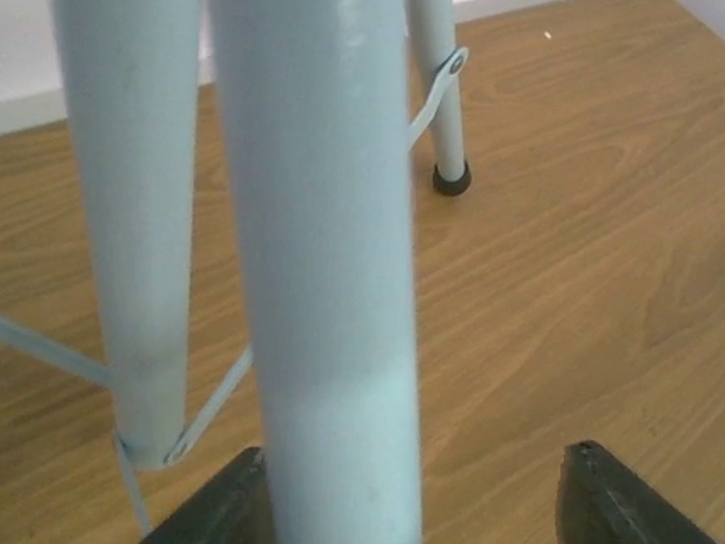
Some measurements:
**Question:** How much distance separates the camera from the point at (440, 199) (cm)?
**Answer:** Around 34.7 centimetres.

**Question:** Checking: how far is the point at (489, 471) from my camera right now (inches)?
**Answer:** Somewhere near 10.5 inches.

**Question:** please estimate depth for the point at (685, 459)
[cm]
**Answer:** Close to 29.1 centimetres.

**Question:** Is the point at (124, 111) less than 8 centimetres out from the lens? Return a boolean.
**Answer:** false

